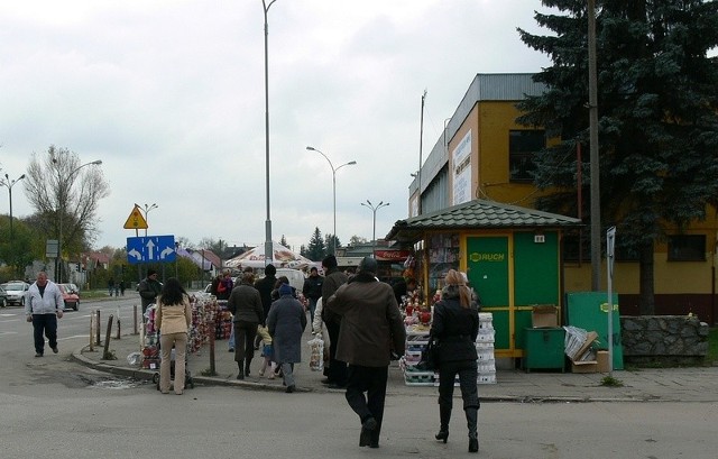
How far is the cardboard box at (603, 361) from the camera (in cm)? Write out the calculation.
Edges: (602, 350), (603, 372)
Real size ≈ 39.1 cm
Size in pixels = √((603 - 602)² + (372 - 350)²) = 22 px
Focal length ≈ 890 px
Distance = focal length × real size / size in pixels = 890 × 39.1 / 22 = 1581.8 cm
